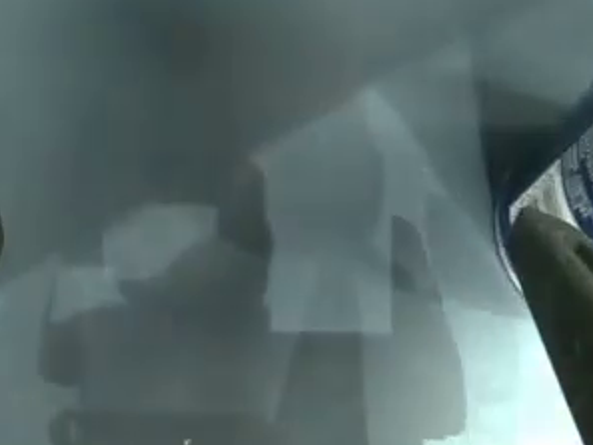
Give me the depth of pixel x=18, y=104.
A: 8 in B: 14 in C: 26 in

A: 8 in

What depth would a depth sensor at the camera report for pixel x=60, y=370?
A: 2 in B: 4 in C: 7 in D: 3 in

C: 7 in

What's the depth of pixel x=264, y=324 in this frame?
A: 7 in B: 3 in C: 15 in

A: 7 in

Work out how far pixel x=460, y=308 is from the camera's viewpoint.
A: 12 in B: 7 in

B: 7 in

